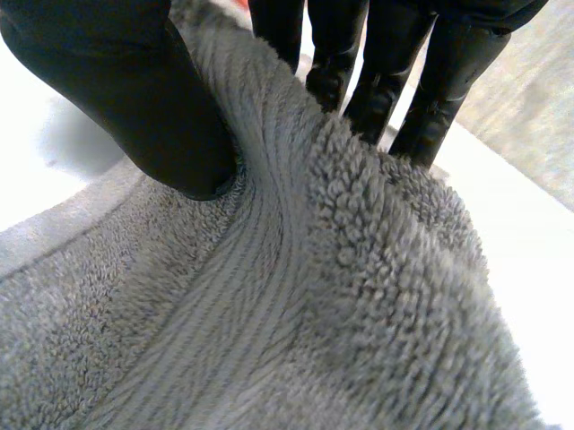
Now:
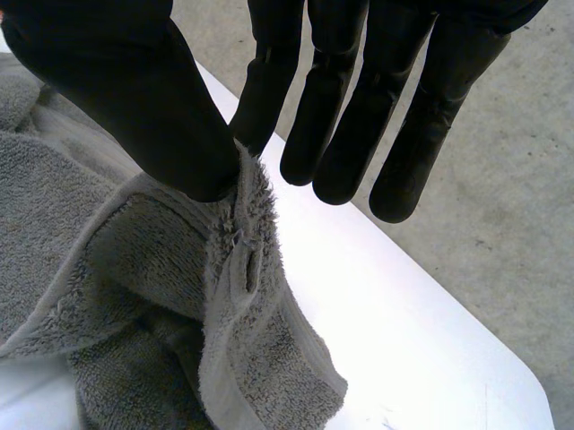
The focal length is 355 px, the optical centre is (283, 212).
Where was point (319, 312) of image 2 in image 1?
out of view
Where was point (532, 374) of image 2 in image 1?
out of view
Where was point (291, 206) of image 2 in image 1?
[526, 211]
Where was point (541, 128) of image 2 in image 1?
out of view
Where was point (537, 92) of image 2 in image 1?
out of view
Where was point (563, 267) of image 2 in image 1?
out of view
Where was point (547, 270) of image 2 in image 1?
out of view
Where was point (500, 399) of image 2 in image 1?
out of view
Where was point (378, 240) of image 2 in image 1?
out of view
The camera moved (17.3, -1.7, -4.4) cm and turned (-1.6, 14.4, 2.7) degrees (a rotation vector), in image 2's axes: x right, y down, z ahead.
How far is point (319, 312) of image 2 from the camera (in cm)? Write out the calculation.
Same point in image 1: out of view, so can't triangulate
Depth ≈ 39.7 cm
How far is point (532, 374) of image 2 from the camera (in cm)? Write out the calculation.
Same point in image 1: out of view, so can't triangulate
Depth ≈ 61.1 cm
